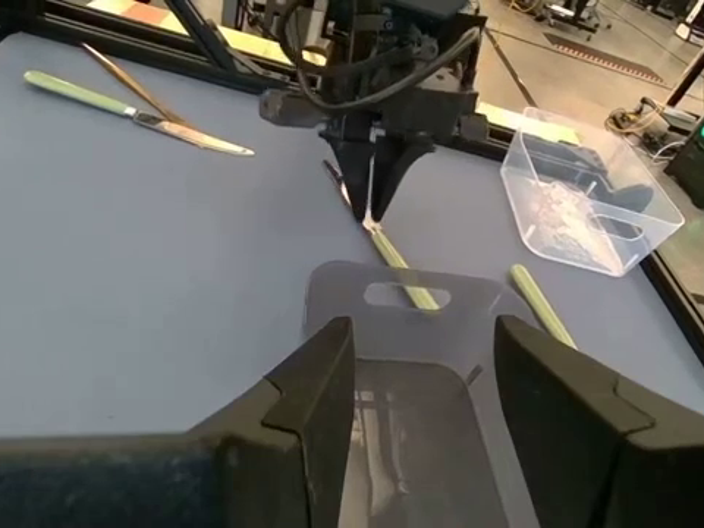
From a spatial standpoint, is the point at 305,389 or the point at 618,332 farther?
the point at 618,332

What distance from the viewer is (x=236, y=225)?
39.9 centimetres

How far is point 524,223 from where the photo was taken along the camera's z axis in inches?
19.20

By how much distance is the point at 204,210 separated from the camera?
40.1 cm

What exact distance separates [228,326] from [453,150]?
403 mm

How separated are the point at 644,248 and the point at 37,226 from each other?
0.535 meters

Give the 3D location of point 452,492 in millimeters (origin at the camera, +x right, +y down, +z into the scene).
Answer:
(59, 134, 278)

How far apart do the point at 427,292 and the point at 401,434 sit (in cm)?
9.1

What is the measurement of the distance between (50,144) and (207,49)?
21.6 cm

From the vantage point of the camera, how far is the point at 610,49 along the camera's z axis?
4.870 meters

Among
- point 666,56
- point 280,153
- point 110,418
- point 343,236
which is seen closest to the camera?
point 110,418

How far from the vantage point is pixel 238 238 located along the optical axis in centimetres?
38.8

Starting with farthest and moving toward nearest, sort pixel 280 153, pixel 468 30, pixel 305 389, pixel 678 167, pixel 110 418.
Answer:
pixel 678 167, pixel 280 153, pixel 468 30, pixel 110 418, pixel 305 389

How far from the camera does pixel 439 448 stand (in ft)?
0.972

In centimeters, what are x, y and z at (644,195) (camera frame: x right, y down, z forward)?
(34.3, -8.0, 54.3)

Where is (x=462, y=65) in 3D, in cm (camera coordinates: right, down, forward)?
(7.6, -13.6, 32.3)

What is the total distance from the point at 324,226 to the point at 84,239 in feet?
0.608

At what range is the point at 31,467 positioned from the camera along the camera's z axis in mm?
38

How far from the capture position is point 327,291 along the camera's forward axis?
28.3 cm

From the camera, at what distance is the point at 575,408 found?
0.069 metres

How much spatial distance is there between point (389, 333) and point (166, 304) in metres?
0.149

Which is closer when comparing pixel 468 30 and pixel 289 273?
pixel 468 30

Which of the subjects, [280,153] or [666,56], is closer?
[280,153]
